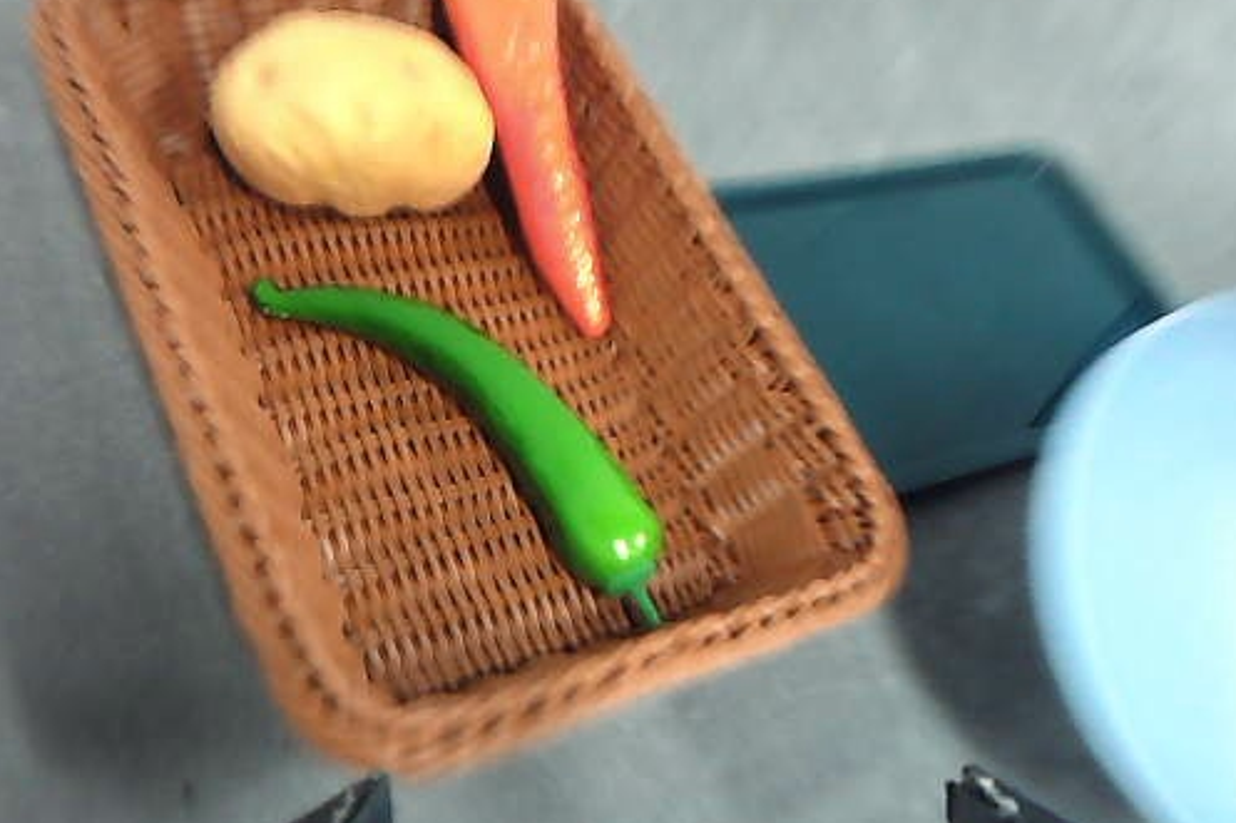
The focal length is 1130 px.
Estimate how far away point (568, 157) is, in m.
0.399
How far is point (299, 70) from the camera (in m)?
0.358
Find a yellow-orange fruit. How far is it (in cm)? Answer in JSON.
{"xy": [351, 110], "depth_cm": 36.0}
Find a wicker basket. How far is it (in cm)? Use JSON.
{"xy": [585, 692], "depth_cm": 29.5}
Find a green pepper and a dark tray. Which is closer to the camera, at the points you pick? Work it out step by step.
Green pepper: at (496, 418), depth ≈ 35.7 cm
Dark tray: at (931, 292), depth ≈ 49.1 cm
Comparison: 35.7 < 49.1
Closer: green pepper
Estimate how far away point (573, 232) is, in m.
0.398
